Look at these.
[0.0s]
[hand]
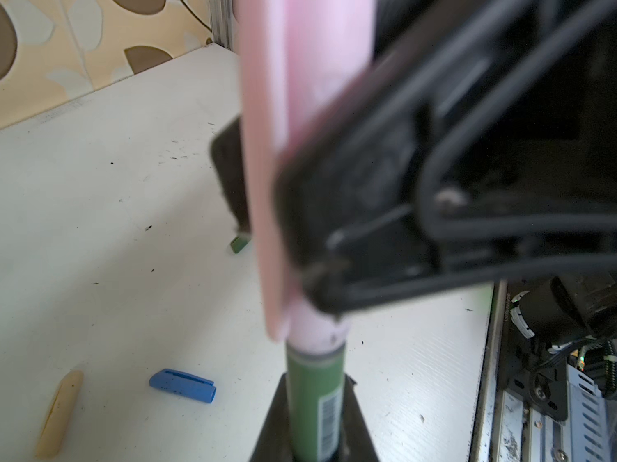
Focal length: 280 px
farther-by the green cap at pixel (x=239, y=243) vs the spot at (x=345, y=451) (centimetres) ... 28.2
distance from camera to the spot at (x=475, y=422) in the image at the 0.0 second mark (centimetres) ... 27.6
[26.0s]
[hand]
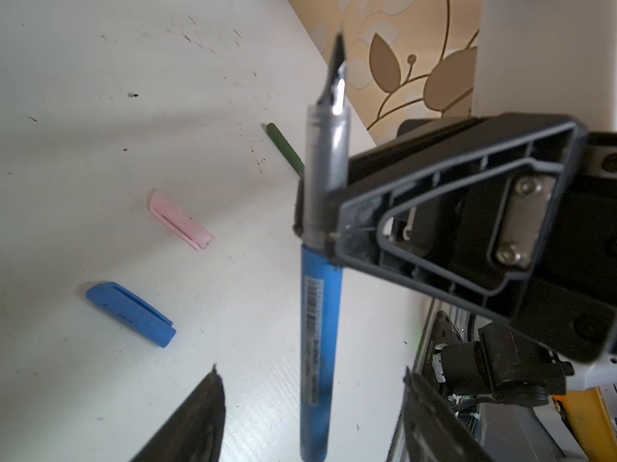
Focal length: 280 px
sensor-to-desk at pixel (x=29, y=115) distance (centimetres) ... 19.8
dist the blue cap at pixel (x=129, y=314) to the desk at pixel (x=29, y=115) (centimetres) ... 15.0
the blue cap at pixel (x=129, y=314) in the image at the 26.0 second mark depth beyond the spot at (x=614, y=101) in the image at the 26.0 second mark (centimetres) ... 9.4
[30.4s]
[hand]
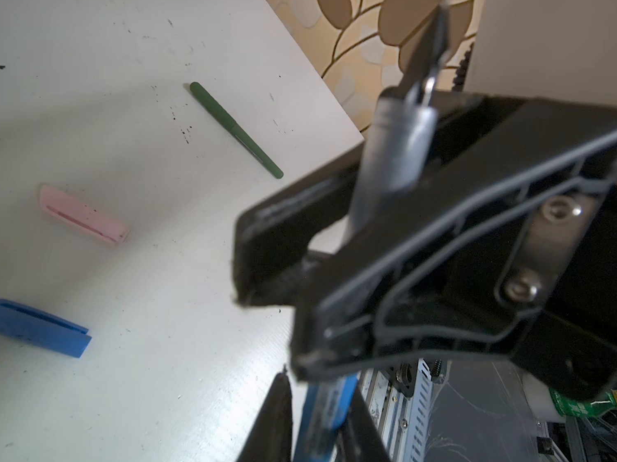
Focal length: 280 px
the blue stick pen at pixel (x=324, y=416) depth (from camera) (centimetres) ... 6.7
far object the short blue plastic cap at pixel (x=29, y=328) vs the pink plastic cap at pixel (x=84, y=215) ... pink plastic cap
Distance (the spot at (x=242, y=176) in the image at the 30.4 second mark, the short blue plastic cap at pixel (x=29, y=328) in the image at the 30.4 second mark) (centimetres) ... 21.1
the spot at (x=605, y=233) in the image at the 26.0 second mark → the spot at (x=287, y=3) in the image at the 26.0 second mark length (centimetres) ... 65.7
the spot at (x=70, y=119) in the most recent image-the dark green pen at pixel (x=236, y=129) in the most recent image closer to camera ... spot at (x=70, y=119) in the most recent image
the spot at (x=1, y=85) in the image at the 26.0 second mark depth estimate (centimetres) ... 19.5
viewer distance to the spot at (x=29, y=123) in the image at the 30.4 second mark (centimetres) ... 21.2
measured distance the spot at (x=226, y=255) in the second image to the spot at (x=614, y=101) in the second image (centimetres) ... 25.0
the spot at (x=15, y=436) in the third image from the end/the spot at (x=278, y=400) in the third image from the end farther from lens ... spot at (x=15, y=436) in the third image from the end
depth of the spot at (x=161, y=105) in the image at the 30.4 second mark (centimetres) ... 28.7
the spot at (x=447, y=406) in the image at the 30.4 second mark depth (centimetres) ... 40.9
